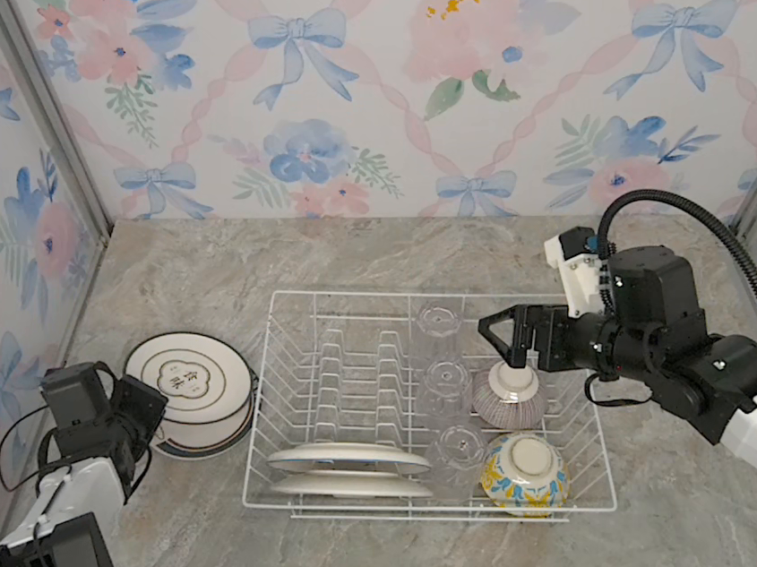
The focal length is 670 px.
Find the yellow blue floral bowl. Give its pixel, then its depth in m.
(523, 475), 0.852 m
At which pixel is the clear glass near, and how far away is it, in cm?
(445, 459), 81.7 cm
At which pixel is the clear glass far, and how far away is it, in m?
(437, 320), 0.961 m
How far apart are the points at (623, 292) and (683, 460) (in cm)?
47.5
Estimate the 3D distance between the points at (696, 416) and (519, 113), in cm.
65.7
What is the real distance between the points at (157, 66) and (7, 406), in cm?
54.5
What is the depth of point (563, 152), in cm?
113.6
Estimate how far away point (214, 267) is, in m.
1.17
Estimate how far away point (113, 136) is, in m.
1.11
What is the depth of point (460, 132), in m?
1.11
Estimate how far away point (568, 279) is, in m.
0.68
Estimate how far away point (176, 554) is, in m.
0.87
